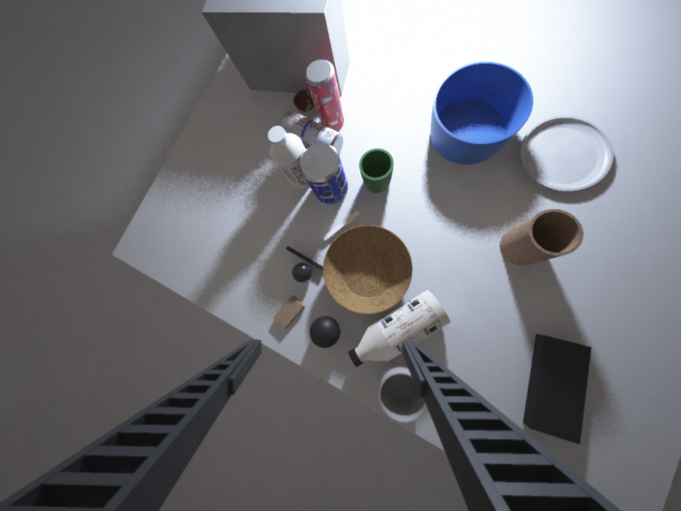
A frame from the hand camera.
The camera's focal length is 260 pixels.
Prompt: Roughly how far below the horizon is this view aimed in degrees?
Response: 76

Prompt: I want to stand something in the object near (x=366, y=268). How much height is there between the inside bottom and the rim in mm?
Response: 46

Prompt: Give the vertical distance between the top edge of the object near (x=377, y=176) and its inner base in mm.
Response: 62

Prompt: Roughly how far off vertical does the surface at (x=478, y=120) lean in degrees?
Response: 90

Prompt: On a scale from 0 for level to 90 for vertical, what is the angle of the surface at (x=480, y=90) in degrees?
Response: 82

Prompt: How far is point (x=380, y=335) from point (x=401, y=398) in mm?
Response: 131

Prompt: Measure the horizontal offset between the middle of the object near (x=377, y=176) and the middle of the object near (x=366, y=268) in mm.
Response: 191

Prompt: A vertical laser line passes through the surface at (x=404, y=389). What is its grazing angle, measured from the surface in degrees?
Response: 90

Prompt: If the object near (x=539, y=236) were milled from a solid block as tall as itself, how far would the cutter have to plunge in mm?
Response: 100

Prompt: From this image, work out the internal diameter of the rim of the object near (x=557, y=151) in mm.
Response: 142

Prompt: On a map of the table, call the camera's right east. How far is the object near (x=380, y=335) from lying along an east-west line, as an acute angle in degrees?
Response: 32

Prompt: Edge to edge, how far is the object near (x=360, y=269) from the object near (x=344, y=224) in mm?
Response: 34

